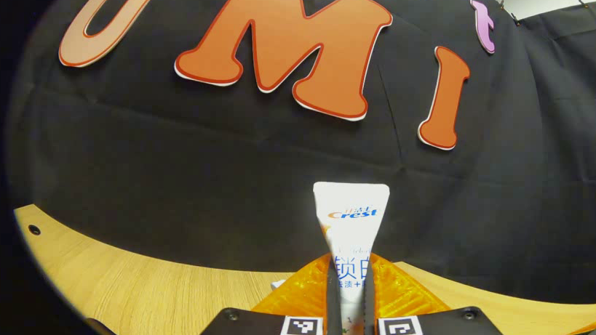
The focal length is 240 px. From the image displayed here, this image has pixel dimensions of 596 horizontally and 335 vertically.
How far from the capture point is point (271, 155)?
0.42 m

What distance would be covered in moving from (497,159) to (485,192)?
0.460ft

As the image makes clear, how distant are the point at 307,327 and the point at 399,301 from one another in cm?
4.1

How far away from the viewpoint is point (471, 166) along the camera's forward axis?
57.0 cm

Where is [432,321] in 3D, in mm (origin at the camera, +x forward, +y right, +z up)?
(53, 41, -62)

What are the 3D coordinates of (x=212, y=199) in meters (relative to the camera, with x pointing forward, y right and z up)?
(0.396, -0.156, -0.065)

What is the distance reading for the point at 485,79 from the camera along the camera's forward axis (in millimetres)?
534

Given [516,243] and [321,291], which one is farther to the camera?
[516,243]

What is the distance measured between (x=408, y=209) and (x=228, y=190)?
1.403 feet

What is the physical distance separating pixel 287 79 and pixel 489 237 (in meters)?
0.83

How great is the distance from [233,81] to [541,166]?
3.664ft

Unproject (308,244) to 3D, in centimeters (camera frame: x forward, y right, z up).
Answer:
(46.8, 1.7, -18.4)

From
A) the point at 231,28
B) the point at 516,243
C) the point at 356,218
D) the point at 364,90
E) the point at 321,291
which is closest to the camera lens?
the point at 321,291

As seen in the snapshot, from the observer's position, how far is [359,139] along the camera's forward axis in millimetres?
455

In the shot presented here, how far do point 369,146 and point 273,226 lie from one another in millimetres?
268

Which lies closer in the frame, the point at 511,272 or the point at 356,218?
the point at 356,218

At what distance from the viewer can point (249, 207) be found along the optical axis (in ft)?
1.38

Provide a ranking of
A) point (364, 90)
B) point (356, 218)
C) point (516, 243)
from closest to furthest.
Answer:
point (356, 218) < point (364, 90) < point (516, 243)

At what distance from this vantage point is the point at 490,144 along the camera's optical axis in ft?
1.85

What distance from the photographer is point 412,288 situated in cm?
8.5

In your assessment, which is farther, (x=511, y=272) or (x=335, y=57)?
(x=511, y=272)

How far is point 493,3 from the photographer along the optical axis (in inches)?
19.22

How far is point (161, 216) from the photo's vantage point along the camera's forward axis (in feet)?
1.22
